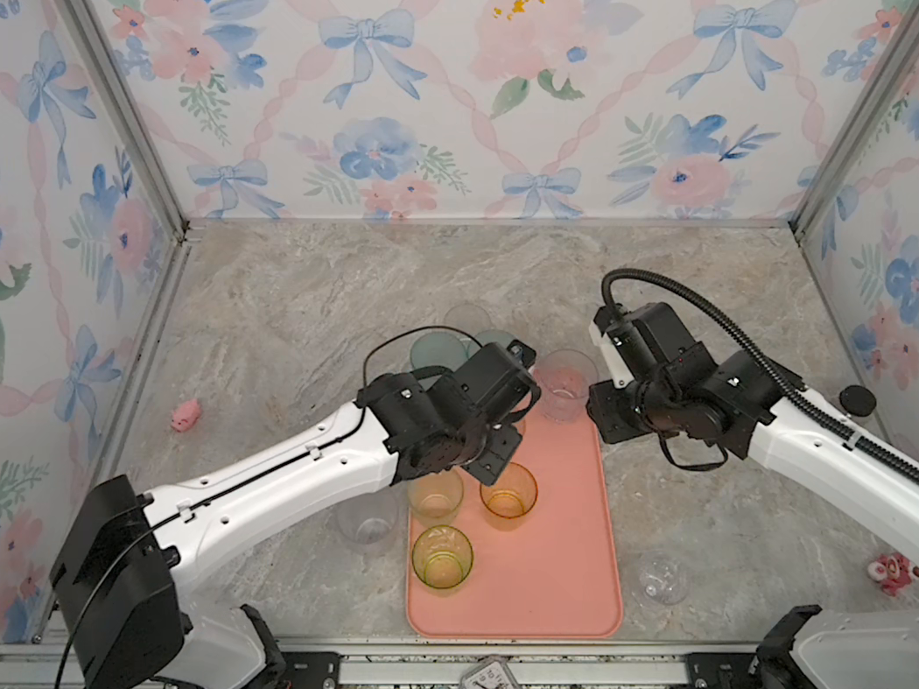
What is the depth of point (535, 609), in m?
0.806
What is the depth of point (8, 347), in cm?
78.7
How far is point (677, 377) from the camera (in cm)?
60.3
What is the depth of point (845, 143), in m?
1.123
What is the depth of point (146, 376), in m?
1.052
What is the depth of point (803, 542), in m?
0.871
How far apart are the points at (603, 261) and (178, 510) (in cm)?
90.8
